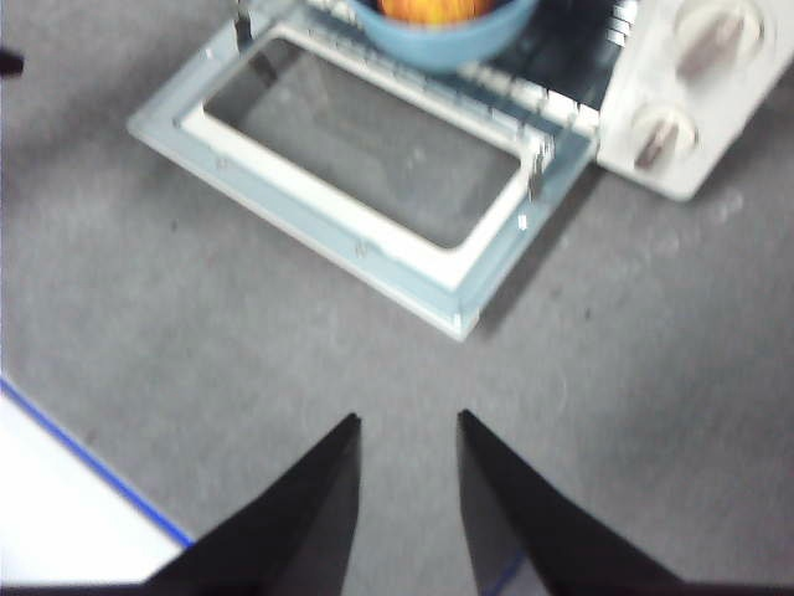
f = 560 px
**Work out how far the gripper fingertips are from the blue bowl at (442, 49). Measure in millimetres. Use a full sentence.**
Distance from the claw tips to the blue bowl is estimated at 244 mm.

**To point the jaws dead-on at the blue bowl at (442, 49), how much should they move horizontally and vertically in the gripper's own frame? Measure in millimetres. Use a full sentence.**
To center the blue bowl at (442, 49) on the tool axis, the gripper moves 19 mm right and 87 mm up.

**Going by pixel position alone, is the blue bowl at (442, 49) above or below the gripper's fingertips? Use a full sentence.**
The blue bowl at (442, 49) appears above the gripper's fingertips in the photo.

